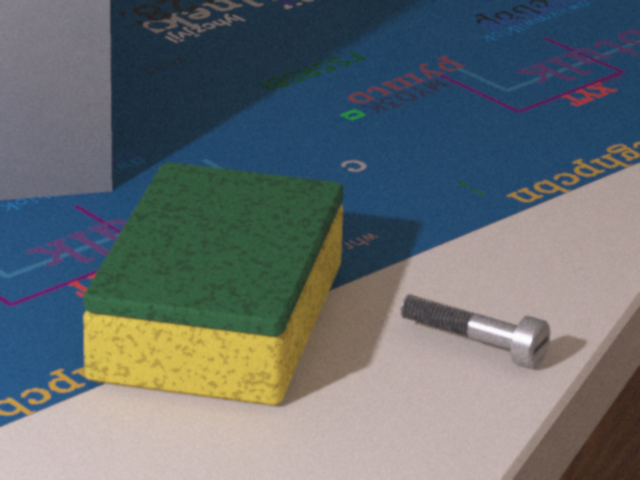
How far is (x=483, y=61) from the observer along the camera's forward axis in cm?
99.0

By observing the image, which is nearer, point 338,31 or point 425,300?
point 425,300

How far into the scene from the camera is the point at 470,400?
0.77 m

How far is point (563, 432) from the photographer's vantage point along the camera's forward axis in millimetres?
778

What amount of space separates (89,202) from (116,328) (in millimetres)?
123

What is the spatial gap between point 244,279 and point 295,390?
0.120ft

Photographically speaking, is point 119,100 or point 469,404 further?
point 119,100

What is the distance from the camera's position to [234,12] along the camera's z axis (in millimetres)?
1025

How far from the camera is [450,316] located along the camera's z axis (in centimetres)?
79.6

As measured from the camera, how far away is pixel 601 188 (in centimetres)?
89.8

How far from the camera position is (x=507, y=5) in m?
1.04

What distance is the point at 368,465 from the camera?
29.09 inches

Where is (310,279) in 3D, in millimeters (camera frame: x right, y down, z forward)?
(-3, 12, 788)

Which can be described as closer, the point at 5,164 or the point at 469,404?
the point at 469,404

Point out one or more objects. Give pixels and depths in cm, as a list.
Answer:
- bolt (484, 328): 79.0 cm

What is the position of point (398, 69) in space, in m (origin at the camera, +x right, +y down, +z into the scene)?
(0.030, -0.064, 0.981)

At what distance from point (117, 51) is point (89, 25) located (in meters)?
0.13

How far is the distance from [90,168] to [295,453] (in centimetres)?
17.5
